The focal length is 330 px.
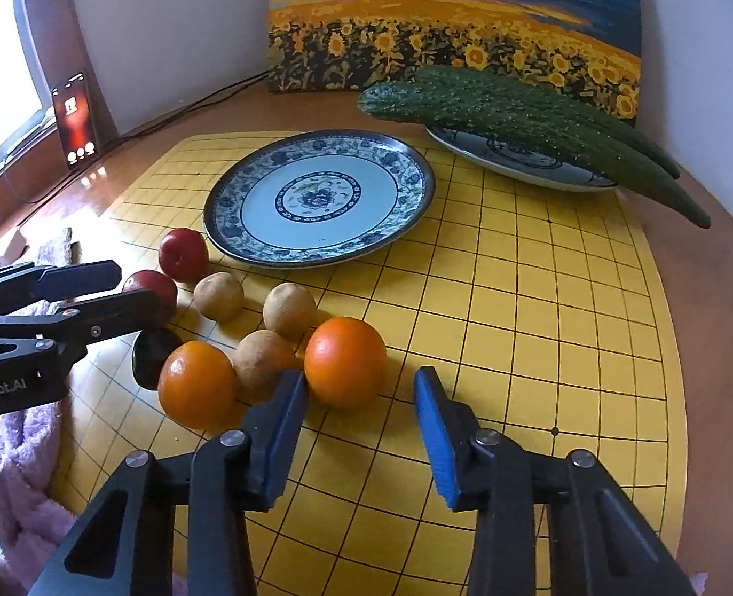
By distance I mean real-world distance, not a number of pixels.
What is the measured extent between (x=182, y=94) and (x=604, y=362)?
632 millimetres

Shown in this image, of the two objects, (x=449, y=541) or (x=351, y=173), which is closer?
(x=449, y=541)

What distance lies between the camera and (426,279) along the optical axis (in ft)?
0.54

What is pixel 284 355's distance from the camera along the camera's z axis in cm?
12.5

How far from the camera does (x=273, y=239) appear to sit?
182mm

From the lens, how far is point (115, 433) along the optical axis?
0.12 meters

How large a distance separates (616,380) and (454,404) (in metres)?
0.10

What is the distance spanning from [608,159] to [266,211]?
228 mm

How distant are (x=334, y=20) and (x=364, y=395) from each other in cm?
43.0

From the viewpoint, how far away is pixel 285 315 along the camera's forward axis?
135 millimetres

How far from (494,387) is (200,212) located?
0.722ft

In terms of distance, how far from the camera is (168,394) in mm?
104

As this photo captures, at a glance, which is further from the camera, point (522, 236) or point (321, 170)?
point (321, 170)

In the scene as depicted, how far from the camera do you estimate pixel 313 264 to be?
15.4cm

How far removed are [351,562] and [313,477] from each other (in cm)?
3.7

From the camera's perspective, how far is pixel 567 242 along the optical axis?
175 mm

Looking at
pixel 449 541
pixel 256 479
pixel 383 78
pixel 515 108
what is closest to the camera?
pixel 256 479

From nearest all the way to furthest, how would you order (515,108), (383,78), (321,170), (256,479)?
1. (256,479)
2. (515,108)
3. (321,170)
4. (383,78)

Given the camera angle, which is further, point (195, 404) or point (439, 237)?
point (439, 237)

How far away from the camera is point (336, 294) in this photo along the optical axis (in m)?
0.16

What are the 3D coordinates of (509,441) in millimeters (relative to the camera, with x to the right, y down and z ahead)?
(37, 37, 73)

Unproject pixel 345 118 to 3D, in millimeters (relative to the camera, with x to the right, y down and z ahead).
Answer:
(-21, -183, 299)

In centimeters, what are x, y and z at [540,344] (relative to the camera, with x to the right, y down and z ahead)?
(8.1, 2.2, 13.7)
